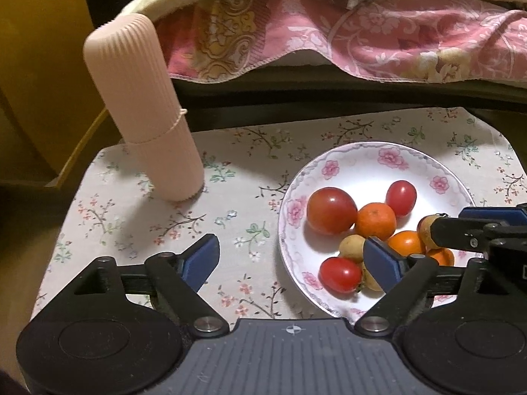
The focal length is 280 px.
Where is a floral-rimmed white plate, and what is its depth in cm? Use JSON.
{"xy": [361, 168], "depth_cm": 27.8}
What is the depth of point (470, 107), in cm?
29.2
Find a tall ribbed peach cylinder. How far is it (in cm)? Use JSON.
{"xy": [123, 52], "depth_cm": 15.1}
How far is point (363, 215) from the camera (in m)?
0.229
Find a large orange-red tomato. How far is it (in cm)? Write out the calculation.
Pixel: (330, 207)
Edge pixels: (306, 210), (357, 210)
Apparent size = 357 - 306 = 51 px
Physical size ~ 4.2 cm
Depth = focal length * physical size / apparent size = 280 * 4.2 / 51 = 23.1 cm
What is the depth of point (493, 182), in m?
0.272
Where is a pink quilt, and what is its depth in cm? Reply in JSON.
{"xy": [376, 34], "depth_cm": 24.8}
